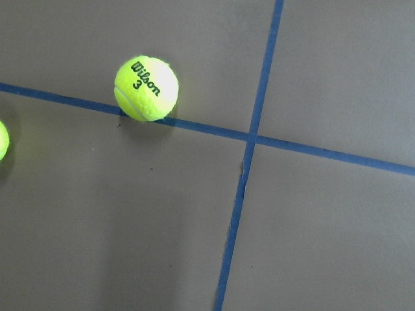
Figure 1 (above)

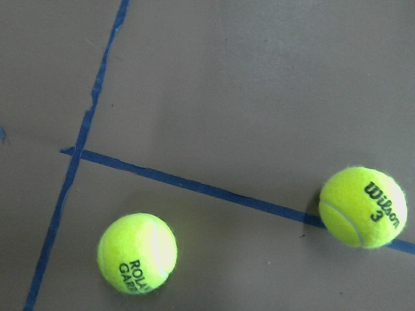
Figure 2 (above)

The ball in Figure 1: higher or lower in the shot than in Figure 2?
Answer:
higher
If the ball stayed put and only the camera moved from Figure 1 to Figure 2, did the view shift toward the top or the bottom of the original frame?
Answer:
the top
